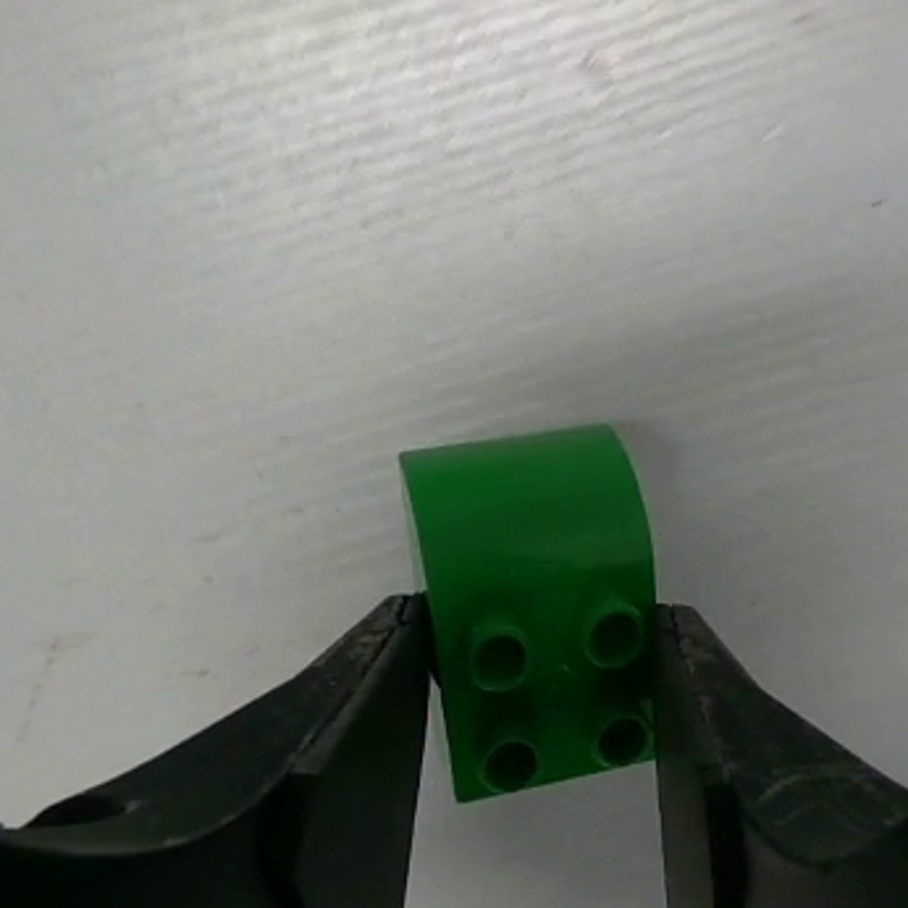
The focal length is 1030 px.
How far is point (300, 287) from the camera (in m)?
0.174
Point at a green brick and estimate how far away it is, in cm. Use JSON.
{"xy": [528, 578], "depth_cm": 13.9}
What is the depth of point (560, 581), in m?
0.140
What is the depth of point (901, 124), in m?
0.167
